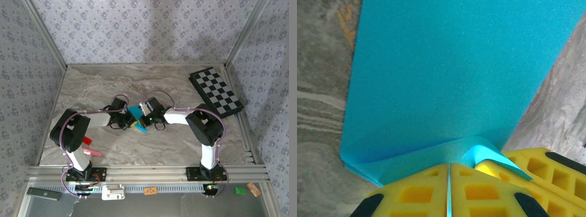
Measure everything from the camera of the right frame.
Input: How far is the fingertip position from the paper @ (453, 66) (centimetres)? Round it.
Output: around 5 cm
